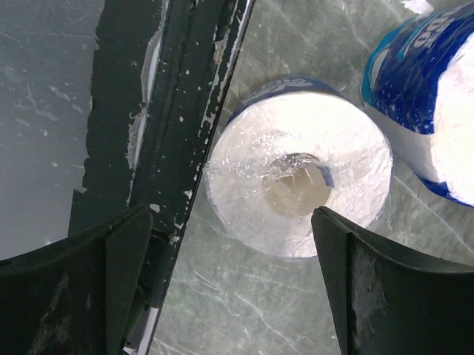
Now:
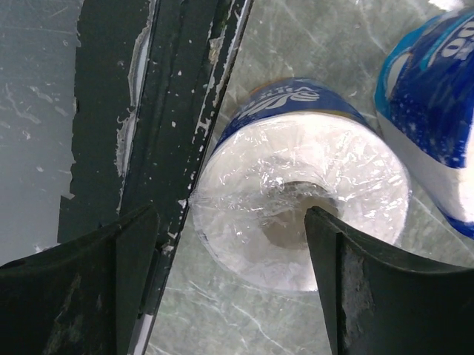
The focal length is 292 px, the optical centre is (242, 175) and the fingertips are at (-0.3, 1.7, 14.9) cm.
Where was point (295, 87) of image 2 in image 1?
[291, 79]
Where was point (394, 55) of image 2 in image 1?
[376, 52]
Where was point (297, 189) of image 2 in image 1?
[296, 159]
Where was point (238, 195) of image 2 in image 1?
[246, 164]
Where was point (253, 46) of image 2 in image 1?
[253, 47]
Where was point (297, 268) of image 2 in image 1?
[297, 243]
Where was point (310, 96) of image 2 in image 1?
[305, 83]
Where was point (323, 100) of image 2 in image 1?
[316, 86]
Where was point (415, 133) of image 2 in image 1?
[394, 112]
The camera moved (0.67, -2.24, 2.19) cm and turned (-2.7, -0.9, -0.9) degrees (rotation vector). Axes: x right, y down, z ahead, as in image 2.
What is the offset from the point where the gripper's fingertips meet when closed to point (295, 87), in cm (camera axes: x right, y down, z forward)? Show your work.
Match in image 1: (291, 79)
Lens distortion: small
Without the rotation = (291, 79) rotated by (2.7, 0.9, 0.9) degrees = (298, 64)
Disparity in y = 64 - 87 = -23 px
Pixels from centre = 64 - 175 = -111 px
Depth = (focal length * move down - pixels from centre * move ahead) / disparity = (292 * (-2.24) - (-111) * 2.19) / (-23) = (-654.08 - (-243.09)) / (-23) = -410.99 / (-23) = 17.9 cm
Right of the camera = (x - centre x) * depth / focal length = (295 - 242) * 17.9 / 292 = 3.2 cm
Down from the camera = (y - centre y) * depth / focal length = (87 - 175) * 17.9 / 292 = -5.4 cm
From the fingertips = (right, down, depth) - fingertips = (3.2, -5.4, 17.9) - (-0.3, 1.7, 14.9) = (3.5, -7.1, 3.0) cm
Between the fingers? no
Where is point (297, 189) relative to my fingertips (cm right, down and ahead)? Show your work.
Match in image 1: (296, 159)
Lens distortion: small
Without the rotation = (296, 159) rotated by (2.7, 0.9, 0.9) degrees = (301, 146)
Disparity in y = 146 - 189 = -43 px
Pixels from centre = 146 - 175 = -29 px
Depth = (focal length * move down - pixels from centre * move ahead) / disparity = (292 * (-2.24) - (-29) * 2.19) / (-43) = (-654.08 - (-63.51)) / (-43) = -590.57 / (-43) = 13.7 cm
Right of the camera = (x - centre x) * depth / focal length = (297 - 242) * 13.7 / 292 = 2.6 cm
Down from the camera = (y - centre y) * depth / focal length = (189 - 175) * 13.7 / 292 = 0.7 cm
From the fingertips = (right, down, depth) - fingertips = (2.6, 0.7, 13.7) - (-0.3, 1.7, 14.9) = (2.9, -1.0, -1.2) cm
Between the fingers? maybe
